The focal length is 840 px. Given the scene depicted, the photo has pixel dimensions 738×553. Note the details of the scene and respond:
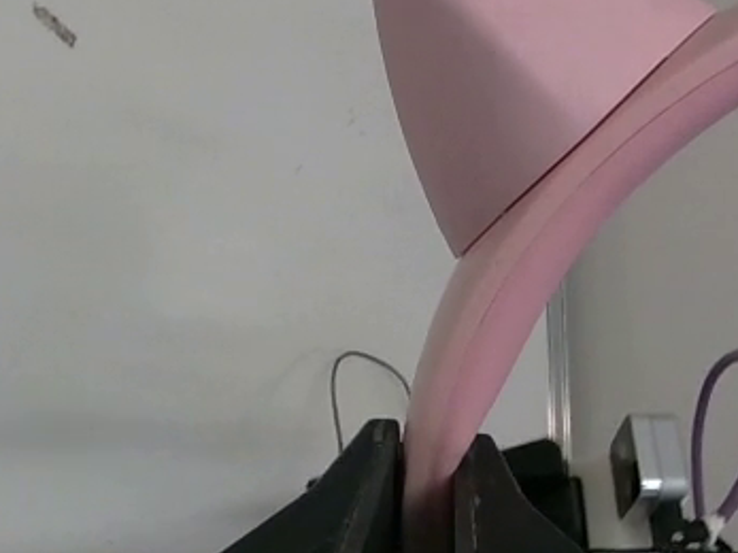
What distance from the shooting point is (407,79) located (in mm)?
128

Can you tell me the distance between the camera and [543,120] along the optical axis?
0.110 m

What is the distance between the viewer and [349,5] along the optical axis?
772mm

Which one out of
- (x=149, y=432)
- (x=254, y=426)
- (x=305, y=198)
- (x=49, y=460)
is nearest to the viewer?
(x=49, y=460)

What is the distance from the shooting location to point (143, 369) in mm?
571

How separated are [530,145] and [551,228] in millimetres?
11

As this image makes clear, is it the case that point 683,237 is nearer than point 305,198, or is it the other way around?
point 305,198

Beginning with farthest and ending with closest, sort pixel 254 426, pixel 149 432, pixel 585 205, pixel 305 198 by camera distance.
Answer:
1. pixel 305 198
2. pixel 254 426
3. pixel 149 432
4. pixel 585 205

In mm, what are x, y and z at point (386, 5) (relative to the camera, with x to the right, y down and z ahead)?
(3, -40, 127)

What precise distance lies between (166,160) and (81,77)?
7.4 cm

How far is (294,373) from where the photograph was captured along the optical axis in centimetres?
65.8

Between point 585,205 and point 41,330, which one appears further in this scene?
point 41,330

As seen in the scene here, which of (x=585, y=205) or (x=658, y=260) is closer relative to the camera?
(x=585, y=205)

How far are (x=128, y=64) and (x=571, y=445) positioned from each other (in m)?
0.627

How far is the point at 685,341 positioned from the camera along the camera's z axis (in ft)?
2.903

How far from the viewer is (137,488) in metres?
0.552

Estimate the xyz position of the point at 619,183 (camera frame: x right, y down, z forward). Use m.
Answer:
(0.033, -0.012, 0.109)

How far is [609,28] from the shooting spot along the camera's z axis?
0.369ft

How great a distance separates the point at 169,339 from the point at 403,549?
1.590 ft

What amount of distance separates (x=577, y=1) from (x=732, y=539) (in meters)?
0.833

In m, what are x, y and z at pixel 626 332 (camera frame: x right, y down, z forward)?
(0.298, 0.065, 0.942)

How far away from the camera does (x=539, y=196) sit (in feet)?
0.366

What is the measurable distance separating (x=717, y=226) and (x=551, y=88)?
2.791 feet
